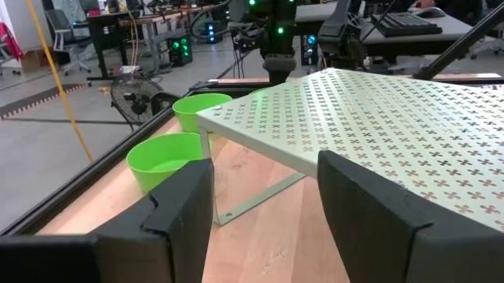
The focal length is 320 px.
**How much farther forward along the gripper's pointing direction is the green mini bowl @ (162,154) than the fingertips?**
~33.8 centimetres

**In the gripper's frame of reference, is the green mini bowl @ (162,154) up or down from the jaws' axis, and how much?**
down 18.0 centimetres

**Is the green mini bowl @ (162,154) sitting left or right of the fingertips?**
left

